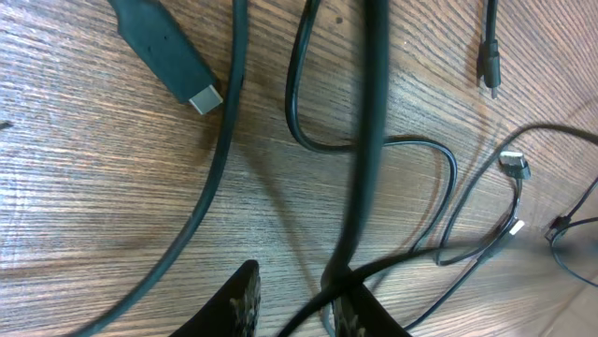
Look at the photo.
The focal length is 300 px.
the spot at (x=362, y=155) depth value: 135 mm
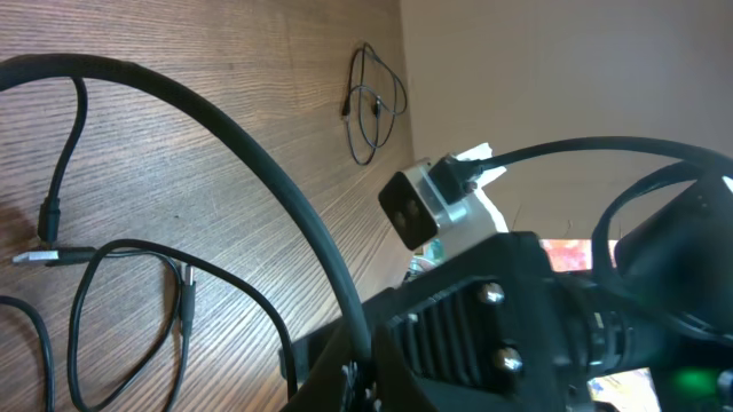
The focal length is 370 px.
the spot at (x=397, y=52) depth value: 749 mm
